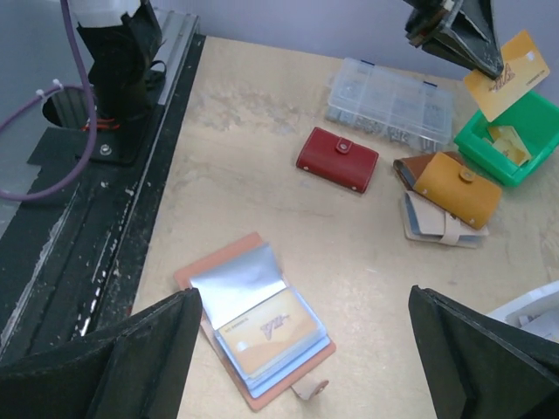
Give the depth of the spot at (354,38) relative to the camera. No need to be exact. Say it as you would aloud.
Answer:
seventy-two centimetres
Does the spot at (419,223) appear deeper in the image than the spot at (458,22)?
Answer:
yep
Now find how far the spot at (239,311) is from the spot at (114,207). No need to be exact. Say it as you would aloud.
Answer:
twenty centimetres
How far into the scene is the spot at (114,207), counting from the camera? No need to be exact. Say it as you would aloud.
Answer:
forty-six centimetres
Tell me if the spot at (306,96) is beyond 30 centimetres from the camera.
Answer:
yep
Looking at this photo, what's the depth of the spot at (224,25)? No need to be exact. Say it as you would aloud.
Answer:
seventy-three centimetres
